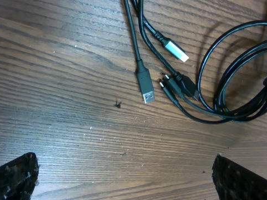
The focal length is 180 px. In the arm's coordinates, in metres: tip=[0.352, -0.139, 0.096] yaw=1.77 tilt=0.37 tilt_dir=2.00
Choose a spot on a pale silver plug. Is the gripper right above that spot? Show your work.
Pale silver plug: at (175, 51)
Going straight down, the gripper lands at: (91, 97)
Offset right in the picture ≈ 0.090 m
Offset up in the picture ≈ 0.045 m
Picture right, in the arm's axes = (cos(yaw), sin(yaw)) = (cos(1.77), sin(1.77)) = (-0.198, 0.980)
Picture up, in the arm's axes = (-sin(yaw), cos(yaw)) = (-0.980, -0.198)
Move = offset right * picture right + offset up * picture up = 0.090 * (-0.198, 0.980) + 0.045 * (-0.980, -0.198) = (-0.062, 0.079) m
Goal = tip + move = (0.352, -0.139) + (-0.062, 0.079) = (0.290, -0.060) m
Length of the move = sqrt((-0.062)^2 + 0.079^2) = 0.100 m
Lined up (within 0.02 m)? 0.100 >= 0.02, so no
